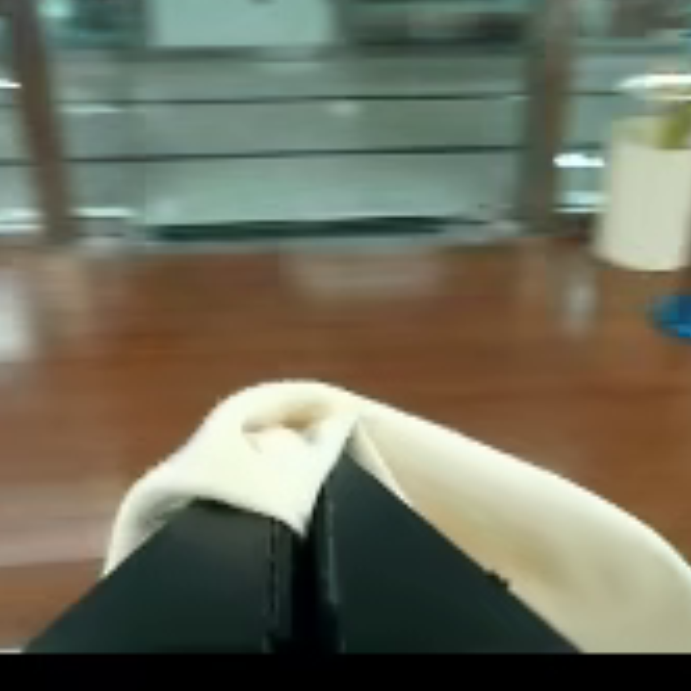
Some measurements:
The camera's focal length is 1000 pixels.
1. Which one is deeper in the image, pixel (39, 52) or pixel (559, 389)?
pixel (39, 52)
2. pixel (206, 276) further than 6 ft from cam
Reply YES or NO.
NO
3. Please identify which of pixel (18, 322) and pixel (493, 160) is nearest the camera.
pixel (18, 322)
